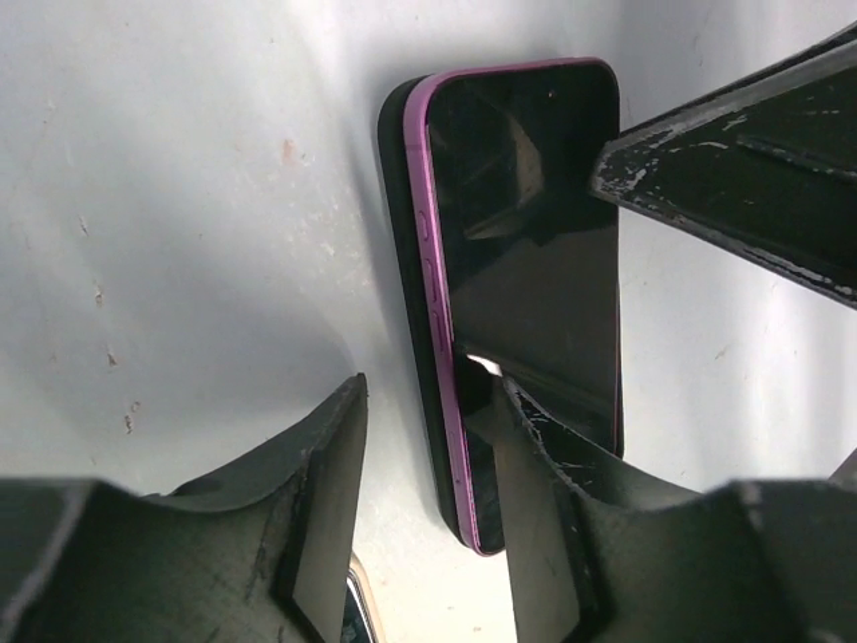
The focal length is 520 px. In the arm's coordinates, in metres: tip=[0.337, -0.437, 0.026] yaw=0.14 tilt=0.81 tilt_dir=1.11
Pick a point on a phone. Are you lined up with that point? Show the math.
Phone: at (506, 247)
Spot straight below the gripper: (408, 376)
Offset right in the picture ≈ 0.021 m
Offset up in the picture ≈ 0.039 m
Picture right, in the arm's axes = (cos(yaw), sin(yaw)) = (cos(0.14), sin(0.14)) = (0.990, 0.140)
Picture up, in the arm's axes = (-sin(yaw), cos(yaw)) = (-0.140, 0.990)
Move = offset right × picture right + offset up × picture up = 0.021 × (0.990, 0.140) + 0.039 × (-0.140, 0.990) = (0.015, 0.042) m
Goal = tip + move = (0.337, -0.437) + (0.015, 0.042) = (0.352, -0.395) m
Distance to move = √(0.015² + 0.042²) = 0.045 m
Lined up (within 0.02 m)? 0.045 ≥ 0.02, so no
